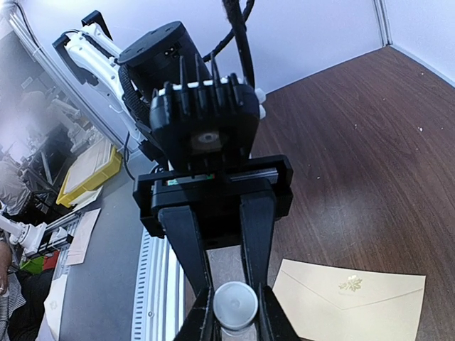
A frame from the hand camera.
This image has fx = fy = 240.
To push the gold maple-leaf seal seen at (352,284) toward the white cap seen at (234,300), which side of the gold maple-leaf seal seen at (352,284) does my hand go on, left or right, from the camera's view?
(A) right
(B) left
A
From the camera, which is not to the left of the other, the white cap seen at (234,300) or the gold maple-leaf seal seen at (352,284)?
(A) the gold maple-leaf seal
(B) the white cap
A
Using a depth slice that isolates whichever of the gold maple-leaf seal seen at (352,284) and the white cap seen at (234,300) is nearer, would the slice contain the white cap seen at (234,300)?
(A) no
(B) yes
B
